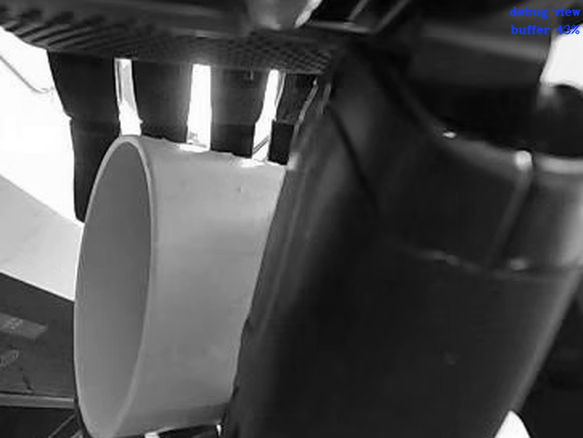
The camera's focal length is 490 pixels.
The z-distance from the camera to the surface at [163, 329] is 10.6cm.
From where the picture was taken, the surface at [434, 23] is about 5.2cm away.
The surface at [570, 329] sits 9.4cm from the camera.
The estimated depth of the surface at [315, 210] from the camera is 5.9cm.
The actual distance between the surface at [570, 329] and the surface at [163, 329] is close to 7.9cm.
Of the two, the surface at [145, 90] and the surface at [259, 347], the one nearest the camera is the surface at [259, 347].
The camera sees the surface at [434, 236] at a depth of 5.2cm.
